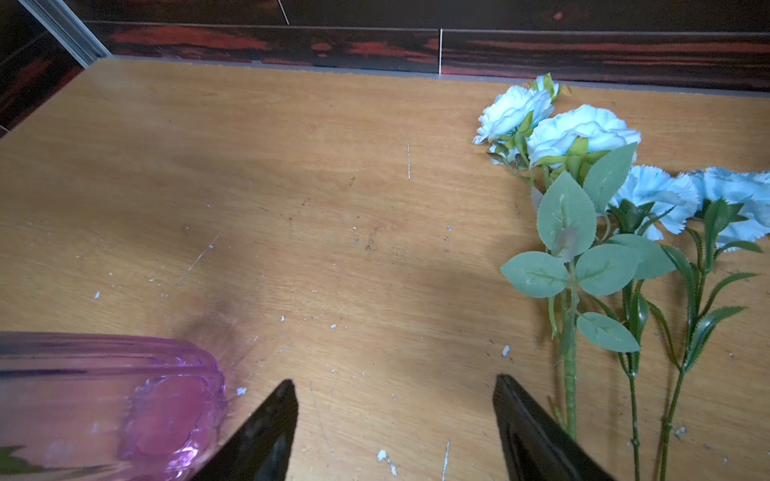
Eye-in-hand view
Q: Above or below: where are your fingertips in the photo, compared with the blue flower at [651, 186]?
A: In the photo, the fingertips are below the blue flower at [651, 186].
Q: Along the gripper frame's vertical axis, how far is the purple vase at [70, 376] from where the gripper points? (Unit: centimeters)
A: The gripper should go 3.2 cm down.
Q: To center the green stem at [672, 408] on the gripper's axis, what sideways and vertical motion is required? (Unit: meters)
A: It's 0.185 m right and 0.085 m down in the gripper's frame.
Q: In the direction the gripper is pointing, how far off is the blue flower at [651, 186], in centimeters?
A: Around 14.8 cm forward.
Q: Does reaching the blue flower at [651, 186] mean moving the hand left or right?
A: From what I can see, right.
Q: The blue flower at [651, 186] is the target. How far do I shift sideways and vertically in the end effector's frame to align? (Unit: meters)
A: Go 0.207 m right and 0.027 m up.
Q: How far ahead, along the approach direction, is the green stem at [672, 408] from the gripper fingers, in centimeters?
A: 5.1 cm ahead.
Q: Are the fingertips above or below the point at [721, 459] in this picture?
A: The fingertips appear above the point at [721, 459] in the picture.
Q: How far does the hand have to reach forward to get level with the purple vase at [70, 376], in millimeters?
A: 29 mm ahead.
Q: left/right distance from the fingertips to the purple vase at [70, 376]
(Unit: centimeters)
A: Approximately 16.2 cm left.
